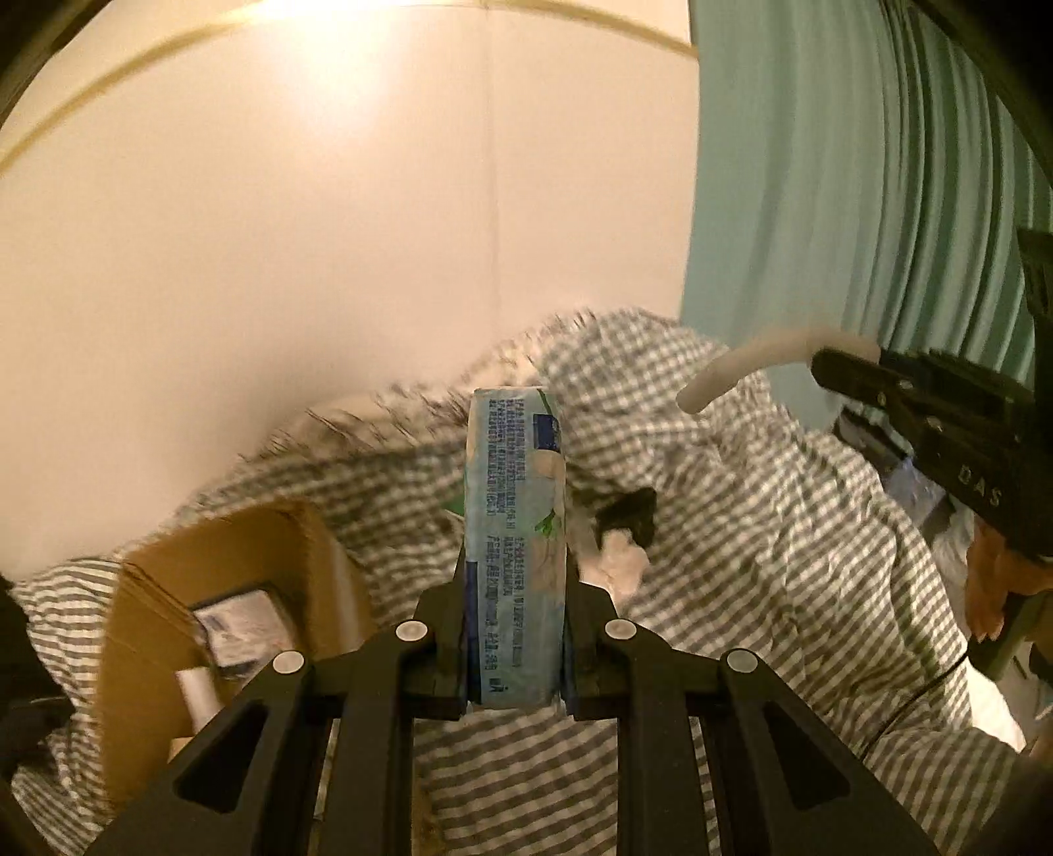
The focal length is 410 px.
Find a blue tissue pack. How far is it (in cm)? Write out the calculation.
Position in the image: (515, 527)
Edge pixels: (465, 548), (566, 549)
Size in pixels = sqrt((566 - 465)**2 + (549 - 548)**2) = 101 px
Actual size ~ 2.3 cm
Depth = focal length * actual size / size in pixels = 410 * 2.3 / 101 = 9.3 cm
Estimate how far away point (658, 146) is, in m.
0.432
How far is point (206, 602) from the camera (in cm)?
31.0
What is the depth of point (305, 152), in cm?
27.5
